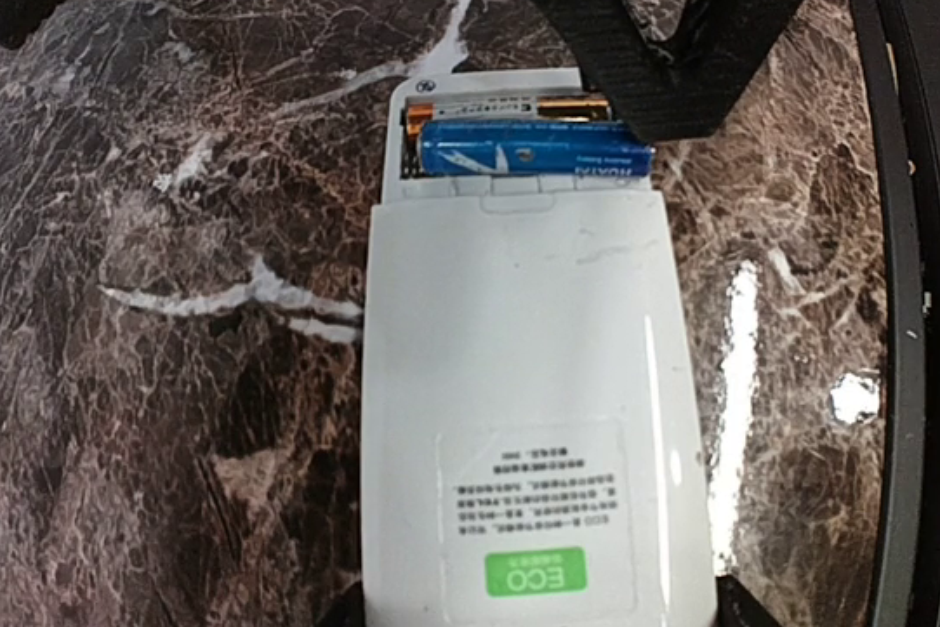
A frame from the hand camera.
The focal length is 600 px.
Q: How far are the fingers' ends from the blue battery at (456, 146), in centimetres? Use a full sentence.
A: The straight-line distance between the gripper tips and the blue battery at (456, 146) is 8.6 cm.
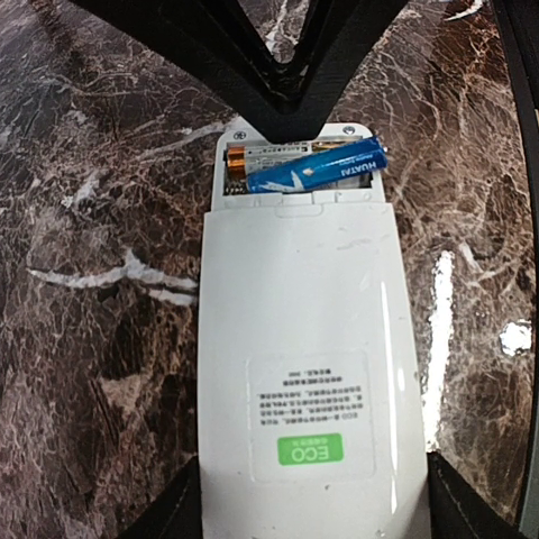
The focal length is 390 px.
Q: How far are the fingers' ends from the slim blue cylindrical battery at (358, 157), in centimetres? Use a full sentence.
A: The straight-line distance between the gripper tips and the slim blue cylindrical battery at (358, 157) is 8.9 cm.
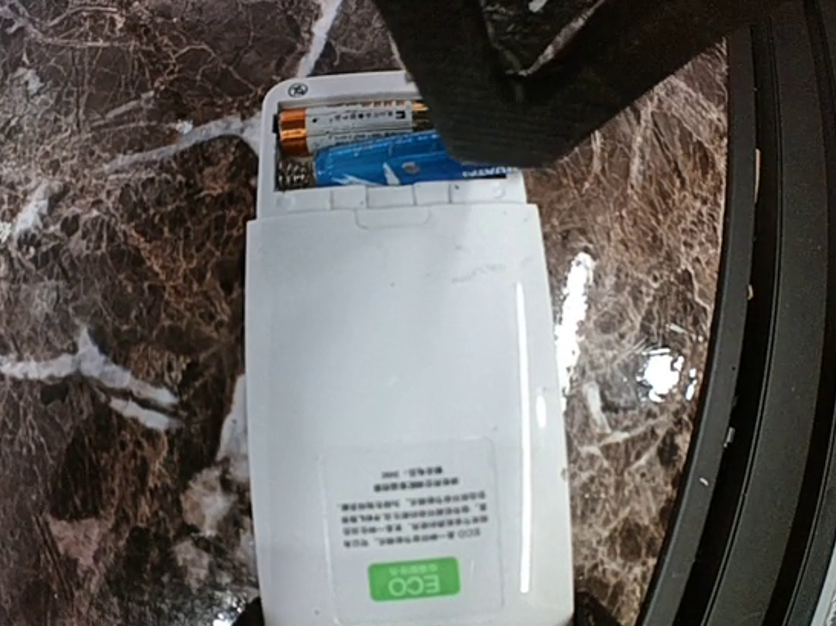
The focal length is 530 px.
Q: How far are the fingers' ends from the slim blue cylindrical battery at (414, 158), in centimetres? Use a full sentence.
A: The straight-line distance between the gripper tips and the slim blue cylindrical battery at (414, 158) is 8.9 cm.
